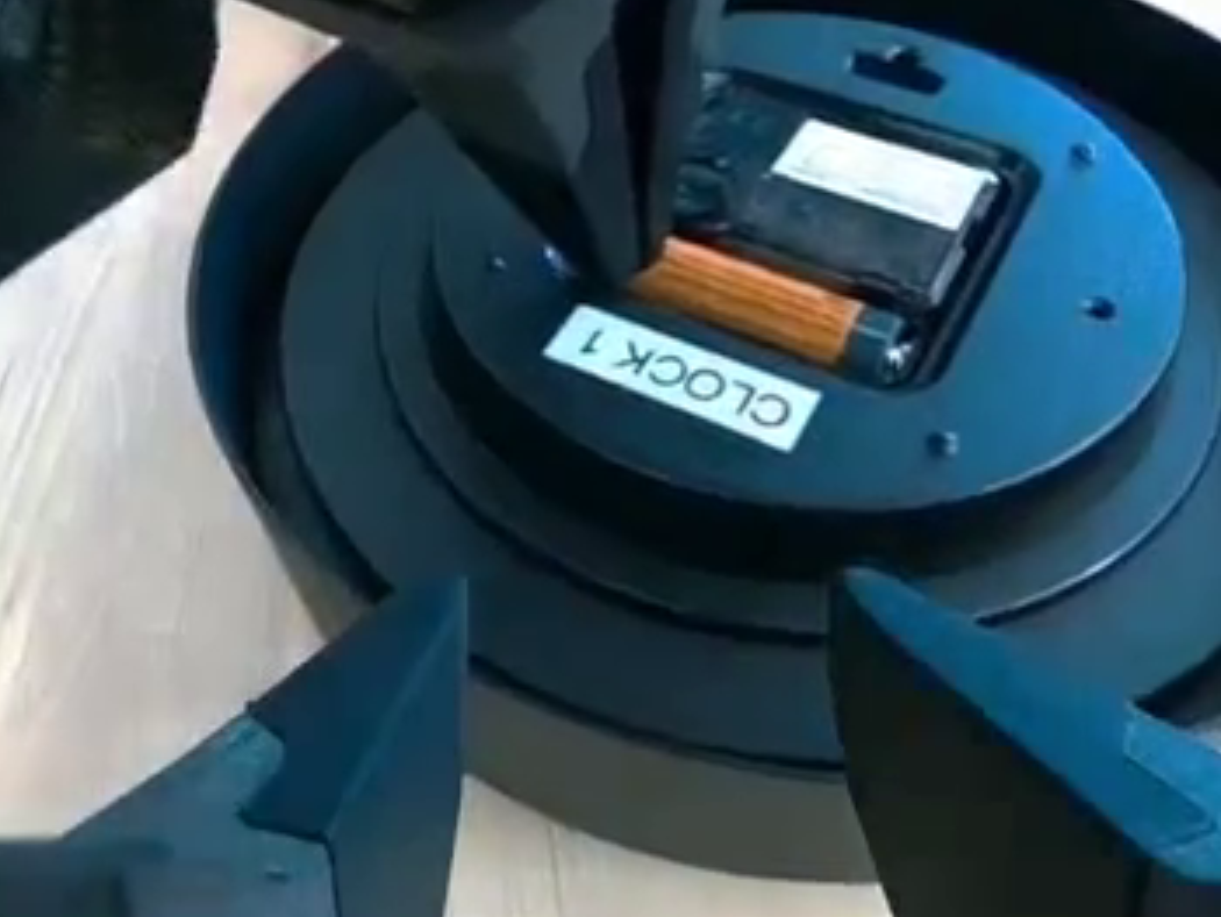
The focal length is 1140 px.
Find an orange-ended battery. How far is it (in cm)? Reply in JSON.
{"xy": [741, 298], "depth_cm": 17.2}
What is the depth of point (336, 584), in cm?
16.3
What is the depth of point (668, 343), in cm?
17.0
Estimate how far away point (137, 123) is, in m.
0.084
